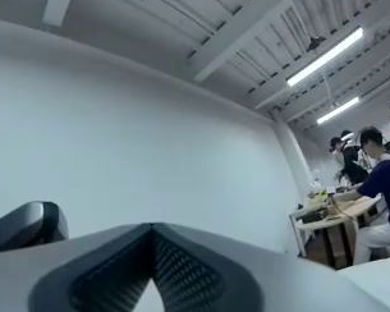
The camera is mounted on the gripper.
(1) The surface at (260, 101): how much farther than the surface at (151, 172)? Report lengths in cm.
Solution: ~208 cm
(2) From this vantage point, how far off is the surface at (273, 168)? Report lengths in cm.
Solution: ~340 cm
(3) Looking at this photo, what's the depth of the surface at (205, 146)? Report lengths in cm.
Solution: ~210 cm
